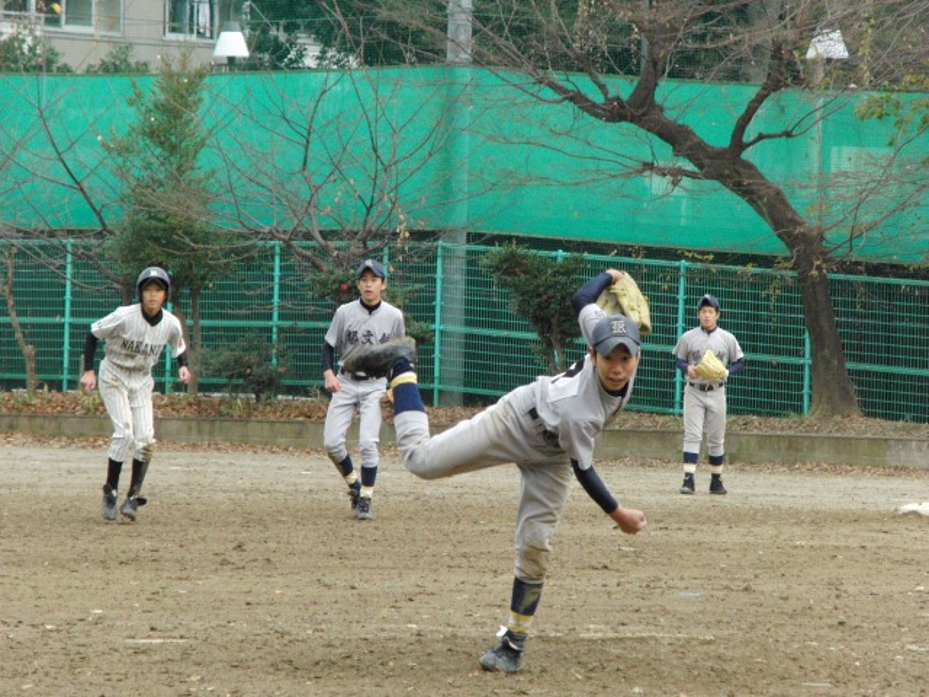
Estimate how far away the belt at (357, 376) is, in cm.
4395.0
